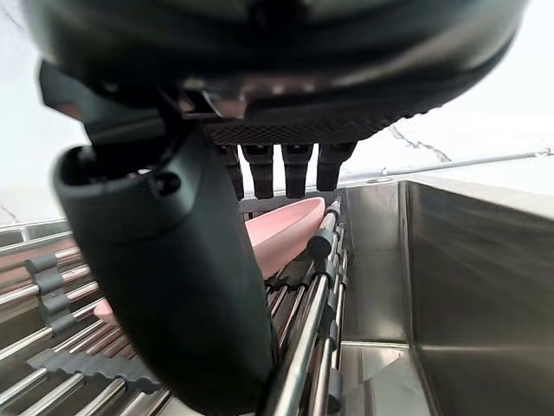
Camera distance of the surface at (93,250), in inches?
1.9

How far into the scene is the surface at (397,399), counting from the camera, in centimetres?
23.7

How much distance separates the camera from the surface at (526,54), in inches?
13.2

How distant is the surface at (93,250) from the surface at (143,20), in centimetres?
3.9

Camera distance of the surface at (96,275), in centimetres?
5.0

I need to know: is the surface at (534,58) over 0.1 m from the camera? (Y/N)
Y.

